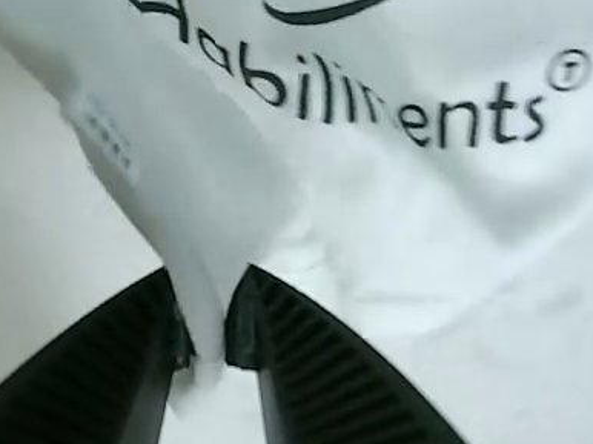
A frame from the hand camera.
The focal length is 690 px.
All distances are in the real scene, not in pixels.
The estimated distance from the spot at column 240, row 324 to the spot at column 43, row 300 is 130 mm.
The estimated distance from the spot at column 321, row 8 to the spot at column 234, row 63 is 29 mm.
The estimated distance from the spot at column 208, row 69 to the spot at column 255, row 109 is 18 mm.
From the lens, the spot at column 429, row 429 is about 93 mm away.
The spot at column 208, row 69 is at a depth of 195 mm.
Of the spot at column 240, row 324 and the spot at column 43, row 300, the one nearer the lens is the spot at column 240, row 324.
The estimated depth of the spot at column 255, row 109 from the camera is 202 mm.
